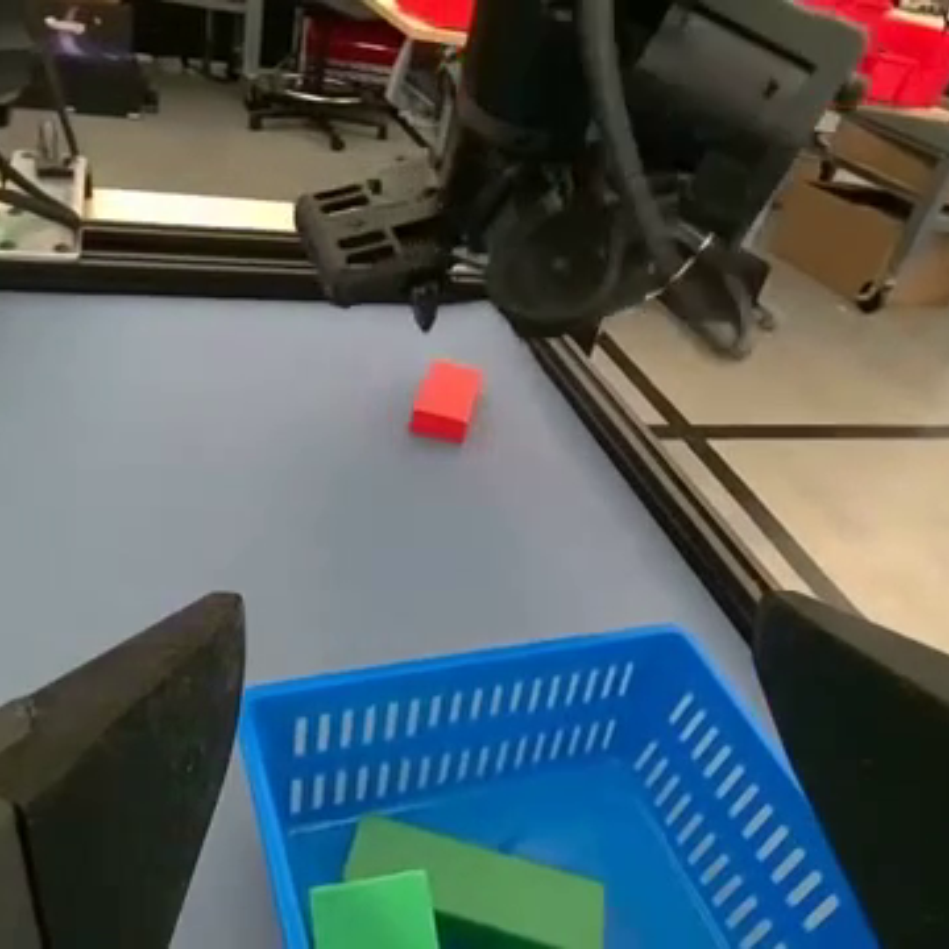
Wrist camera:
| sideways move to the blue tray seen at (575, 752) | right by 4.3 cm |
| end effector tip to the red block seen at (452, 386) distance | 36.4 cm |
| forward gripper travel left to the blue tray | 14.3 cm |
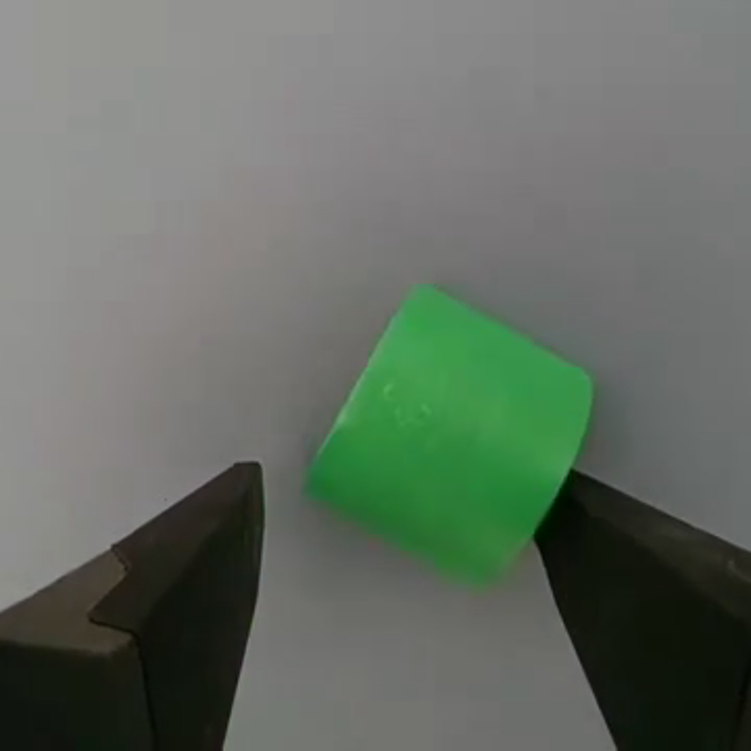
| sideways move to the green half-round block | right by 0.3 cm |
